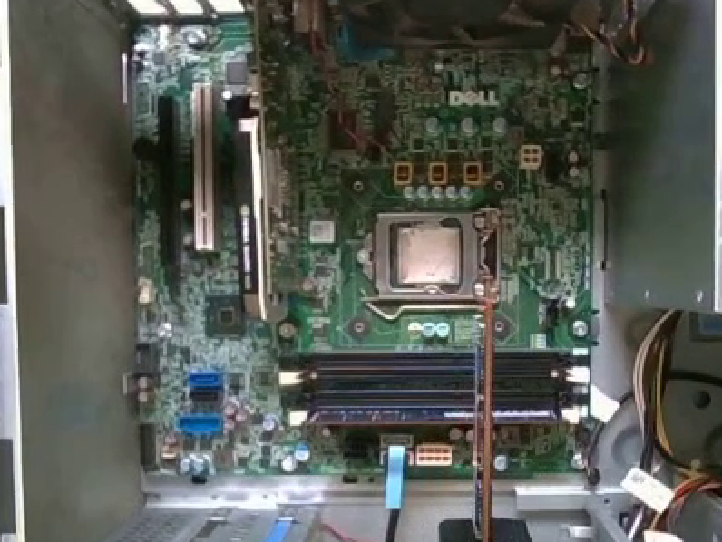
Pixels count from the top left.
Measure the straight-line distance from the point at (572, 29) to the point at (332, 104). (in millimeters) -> Around 128 millimeters
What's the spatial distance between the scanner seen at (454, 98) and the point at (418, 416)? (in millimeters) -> Not found
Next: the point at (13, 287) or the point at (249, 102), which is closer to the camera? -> The point at (13, 287)
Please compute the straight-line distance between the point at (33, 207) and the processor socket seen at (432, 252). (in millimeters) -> Around 187 millimeters
